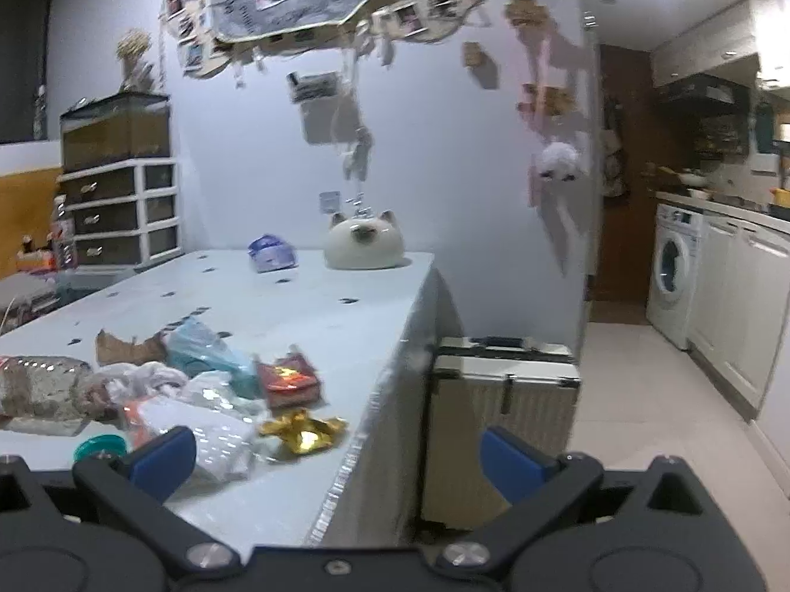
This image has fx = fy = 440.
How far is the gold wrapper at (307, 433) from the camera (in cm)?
36.4
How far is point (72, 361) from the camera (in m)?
0.395
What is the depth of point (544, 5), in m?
0.778
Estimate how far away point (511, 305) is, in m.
1.067
